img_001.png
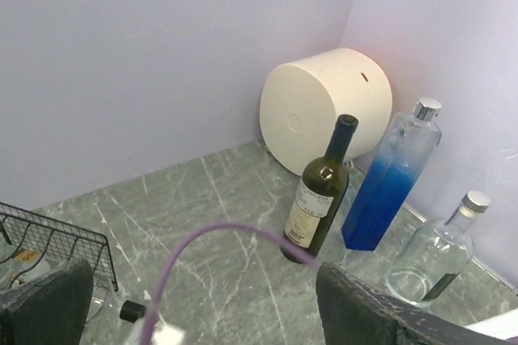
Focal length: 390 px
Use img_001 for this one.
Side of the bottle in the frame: right.
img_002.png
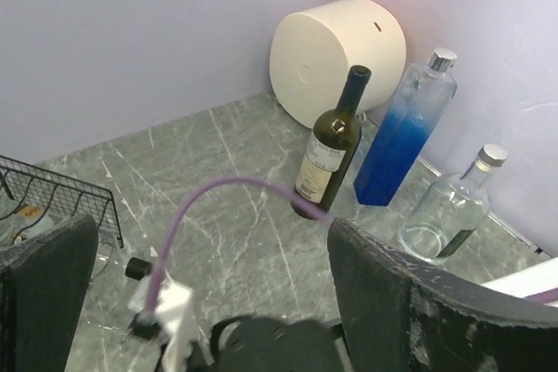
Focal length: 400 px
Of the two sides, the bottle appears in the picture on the right.
